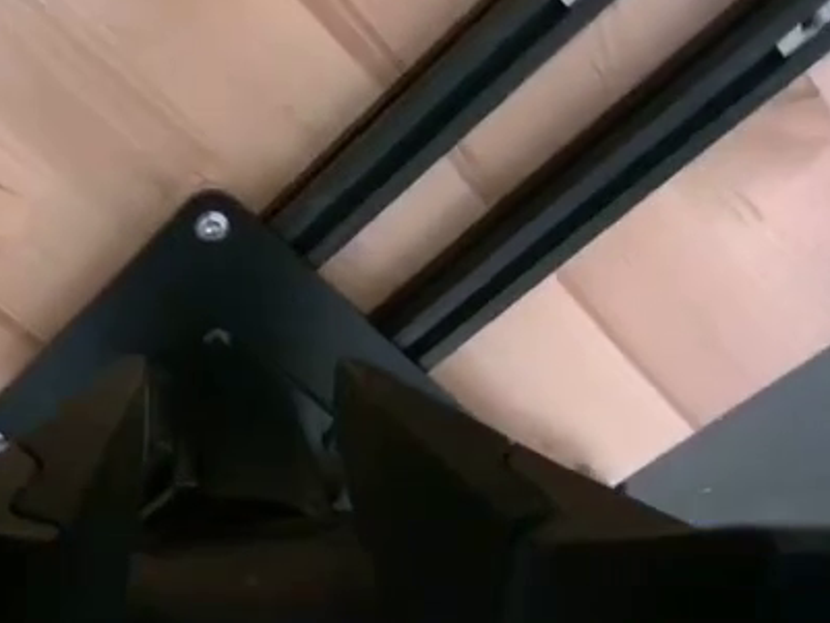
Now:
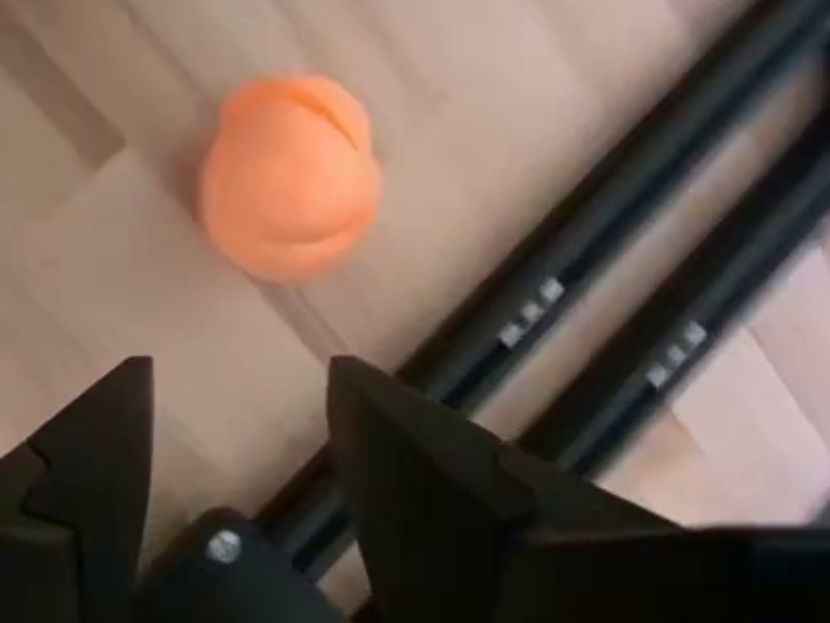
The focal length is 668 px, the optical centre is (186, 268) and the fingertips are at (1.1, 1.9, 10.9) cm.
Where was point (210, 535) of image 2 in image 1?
[197, 214]
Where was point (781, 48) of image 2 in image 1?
out of view
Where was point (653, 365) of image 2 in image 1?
[786, 28]
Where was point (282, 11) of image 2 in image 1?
out of view
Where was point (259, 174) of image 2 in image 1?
out of view
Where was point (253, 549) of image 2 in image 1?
[247, 233]
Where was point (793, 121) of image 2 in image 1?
out of view
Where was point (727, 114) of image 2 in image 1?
out of view
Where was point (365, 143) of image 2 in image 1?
out of view
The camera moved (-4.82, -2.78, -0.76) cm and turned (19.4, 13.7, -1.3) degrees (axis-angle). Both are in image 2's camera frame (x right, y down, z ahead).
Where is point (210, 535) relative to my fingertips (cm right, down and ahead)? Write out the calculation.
Match in image 1: (197, 214)
Lens distortion: small
With the camera's turn undone = (197, 214) rotated by (-19.4, -13.7, 1.3) degrees = (30, 445)
Parallax in x = 30 - 210 = -180 px
Pixels from centre = 30 - 186 = -156 px
Depth = (focal length × move right - pixels from centre × move ahead) / parallax = (668 × (-4.82) - (-156) × (-0.76)) / (-180) = (-3219.76 - 118.56) / (-180) = -3338.32 / (-180) = 18.5 cm
Right of the camera = (x - centre x) × depth / focal length = (210 - 186) × 18.5 / 668 = 0.7 cm
Down from the camera = (y - centre y) × depth / focal length = (535 - 268) × 18.5 / 668 = 7.4 cm
Offset = (right, down, depth) - fingertips = (0.7, 7.4, 18.5) - (1.1, 1.9, 10.9) = (-0.4, 5.5, 7.6) cm
Between the fingers? no
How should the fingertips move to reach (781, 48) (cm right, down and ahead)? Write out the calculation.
Match in image 1: out of view, so can't triangulate
Depth by eye ≈ 23.2 cm
Right of the camera ≈ 21.0 cm
Down from the camera ≈ -7.8 cm
Offset = (right, down, depth) - fingertips = (21.0, -7.8, 23.2) - (1.1, 1.9, 10.9) = (19.9, -9.7, 12.3) cm
Between the fingers? no
